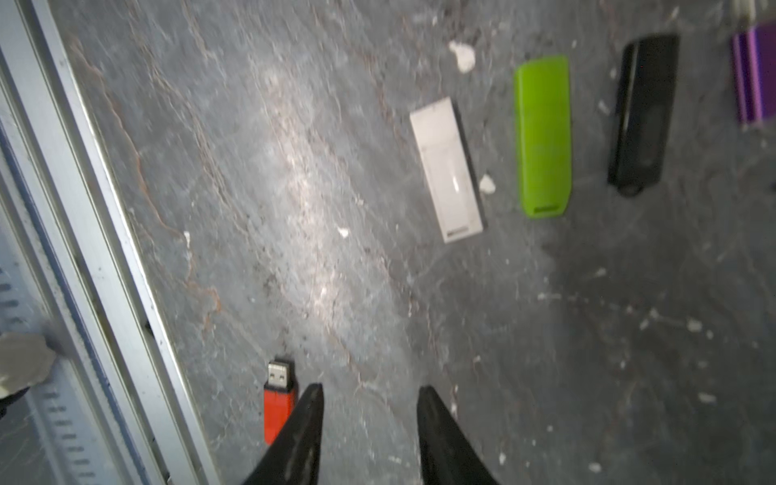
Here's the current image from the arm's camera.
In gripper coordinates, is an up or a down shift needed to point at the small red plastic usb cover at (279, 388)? down
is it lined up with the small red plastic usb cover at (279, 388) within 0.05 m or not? no
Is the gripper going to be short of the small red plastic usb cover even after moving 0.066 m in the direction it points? no
